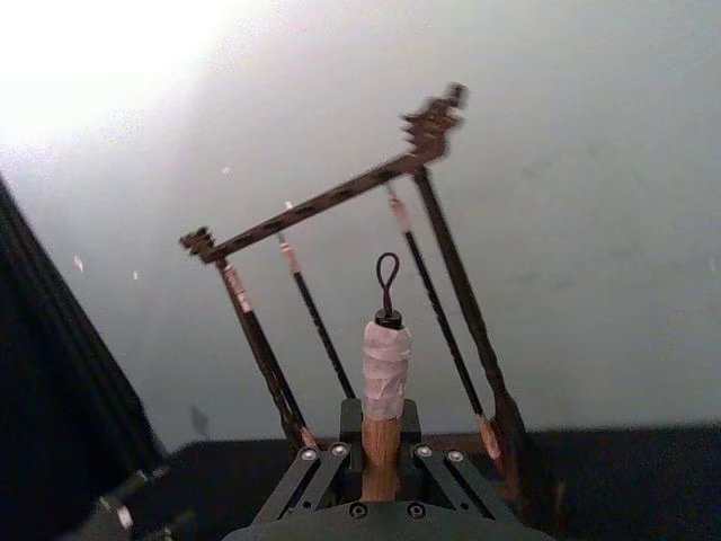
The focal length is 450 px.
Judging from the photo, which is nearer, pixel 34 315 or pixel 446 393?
pixel 446 393

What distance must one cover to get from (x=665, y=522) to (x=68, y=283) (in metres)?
1.13

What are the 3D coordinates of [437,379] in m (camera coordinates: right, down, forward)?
(0.103, 0.140, 0.571)

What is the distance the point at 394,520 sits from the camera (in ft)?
0.31

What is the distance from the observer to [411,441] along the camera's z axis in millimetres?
143

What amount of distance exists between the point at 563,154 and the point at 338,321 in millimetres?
356

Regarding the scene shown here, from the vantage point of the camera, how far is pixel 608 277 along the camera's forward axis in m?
0.43

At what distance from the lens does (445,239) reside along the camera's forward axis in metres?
0.32

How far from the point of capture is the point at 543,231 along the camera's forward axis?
44.2 cm

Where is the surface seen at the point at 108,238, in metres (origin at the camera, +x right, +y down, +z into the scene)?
(-0.482, -0.063, 0.853)

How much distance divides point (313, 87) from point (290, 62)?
0.141ft

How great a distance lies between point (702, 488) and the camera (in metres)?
0.36

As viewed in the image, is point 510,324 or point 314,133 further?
point 314,133

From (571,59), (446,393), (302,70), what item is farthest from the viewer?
(446,393)

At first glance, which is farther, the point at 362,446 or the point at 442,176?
the point at 442,176

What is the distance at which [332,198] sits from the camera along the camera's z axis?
35.6cm

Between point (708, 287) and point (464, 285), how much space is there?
23.9 cm

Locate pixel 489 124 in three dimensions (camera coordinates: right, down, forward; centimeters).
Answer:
(12.9, -14.3, 43.2)

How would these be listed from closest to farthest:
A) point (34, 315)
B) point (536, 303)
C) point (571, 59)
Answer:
1. point (571, 59)
2. point (536, 303)
3. point (34, 315)

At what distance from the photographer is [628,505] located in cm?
37.4

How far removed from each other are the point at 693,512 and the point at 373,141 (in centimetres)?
44.4

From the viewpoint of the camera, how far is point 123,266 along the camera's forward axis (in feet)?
2.82

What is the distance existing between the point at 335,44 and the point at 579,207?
1.013 ft
